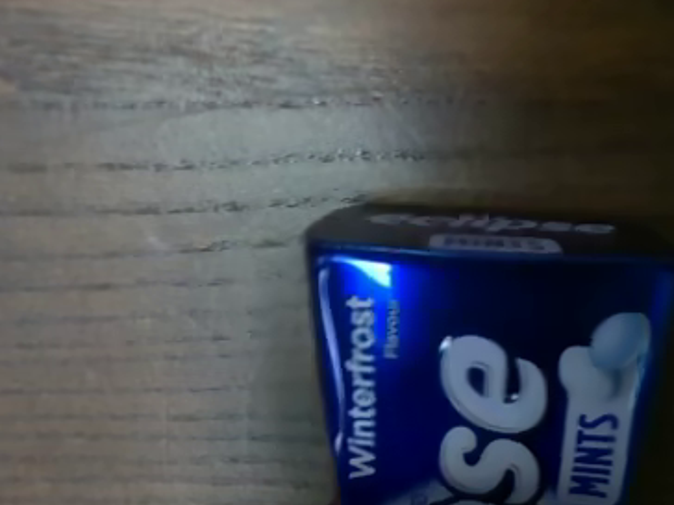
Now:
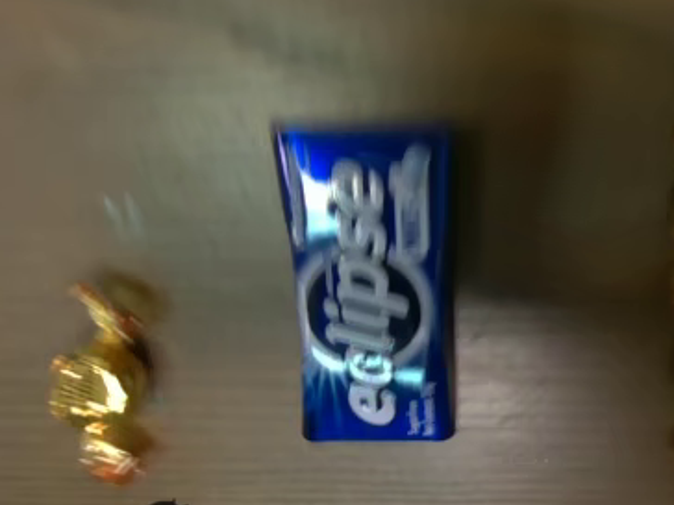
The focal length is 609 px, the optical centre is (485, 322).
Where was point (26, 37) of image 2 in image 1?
out of view
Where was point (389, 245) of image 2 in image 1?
moved
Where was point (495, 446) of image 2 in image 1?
out of view
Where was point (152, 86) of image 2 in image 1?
out of view
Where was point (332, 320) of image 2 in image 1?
moved
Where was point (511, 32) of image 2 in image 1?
out of view
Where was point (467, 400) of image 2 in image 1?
out of view
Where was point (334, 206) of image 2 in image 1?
moved
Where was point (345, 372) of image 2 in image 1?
out of view
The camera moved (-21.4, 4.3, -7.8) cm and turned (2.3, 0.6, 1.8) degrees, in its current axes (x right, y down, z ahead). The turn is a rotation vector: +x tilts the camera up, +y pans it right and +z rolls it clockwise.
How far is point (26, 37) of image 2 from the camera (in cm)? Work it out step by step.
In image 1: out of view, so can't triangulate
Estimated depth ≈ 14.1 cm
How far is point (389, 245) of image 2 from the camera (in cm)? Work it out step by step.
In image 1: it moved, so can't triangulate
Estimated depth ≈ 13.6 cm
